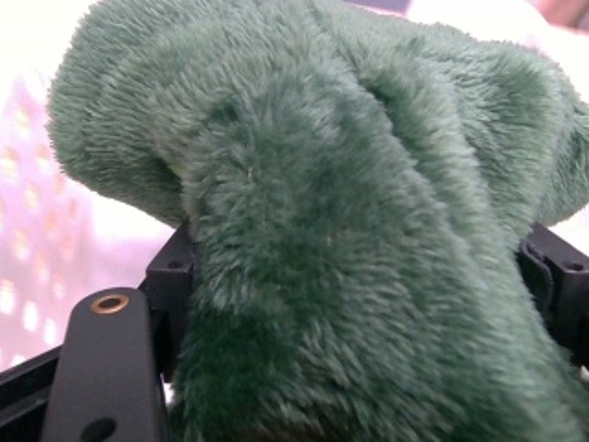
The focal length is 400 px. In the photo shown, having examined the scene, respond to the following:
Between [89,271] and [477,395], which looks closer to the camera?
[477,395]

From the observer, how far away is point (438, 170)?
0.203ft

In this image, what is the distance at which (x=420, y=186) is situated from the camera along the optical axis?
60 mm

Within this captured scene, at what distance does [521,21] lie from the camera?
18.2 centimetres

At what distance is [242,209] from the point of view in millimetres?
63

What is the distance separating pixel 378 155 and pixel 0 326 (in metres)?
0.11

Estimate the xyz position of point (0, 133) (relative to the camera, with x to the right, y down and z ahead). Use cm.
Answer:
(-7.7, -2.3, 10.7)

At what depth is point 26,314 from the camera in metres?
0.12

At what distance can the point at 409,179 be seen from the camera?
0.199ft

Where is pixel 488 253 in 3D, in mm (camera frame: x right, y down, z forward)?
(29, 5, 59)

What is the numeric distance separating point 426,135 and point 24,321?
0.403 feet

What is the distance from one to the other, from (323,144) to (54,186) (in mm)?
117

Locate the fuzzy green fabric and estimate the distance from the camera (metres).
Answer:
(337, 231), 0.061 metres

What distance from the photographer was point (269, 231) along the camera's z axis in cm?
6.1

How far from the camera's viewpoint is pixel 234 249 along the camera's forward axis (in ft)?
0.20

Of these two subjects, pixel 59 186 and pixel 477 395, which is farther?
pixel 59 186

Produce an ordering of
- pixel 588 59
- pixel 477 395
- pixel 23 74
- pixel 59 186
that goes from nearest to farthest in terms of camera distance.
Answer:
pixel 477 395 < pixel 23 74 < pixel 59 186 < pixel 588 59
